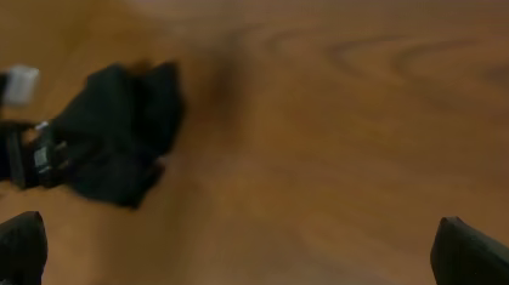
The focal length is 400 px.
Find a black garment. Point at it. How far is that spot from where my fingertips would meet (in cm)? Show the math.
Where the fingertips would meet: at (238, 247), depth ≈ 9.5 cm
Black garment: at (125, 110), depth ≈ 67.3 cm
Forward = object depth - fingertip depth = 67.3 - 9.5 = 57.8 cm
Right of the fingertips ≈ -19.4 cm
Down from the fingertips ≈ -2.1 cm
Total distance = √(forward² + right² + down²) = √(57.8² + (-19.4)² + (-2.1)²) = 61.0 cm
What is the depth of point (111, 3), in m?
1.001
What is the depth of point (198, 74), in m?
0.691
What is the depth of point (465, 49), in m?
0.450
